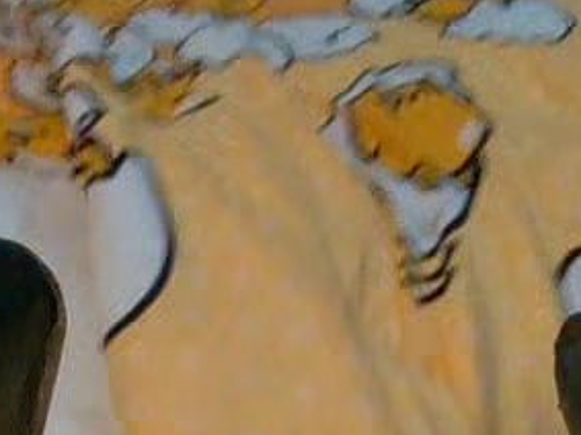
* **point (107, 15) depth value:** 90.9 centimeters.
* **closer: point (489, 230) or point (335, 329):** Point (335, 329).
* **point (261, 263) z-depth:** 40.1 centimeters.
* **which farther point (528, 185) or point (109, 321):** Point (528, 185).
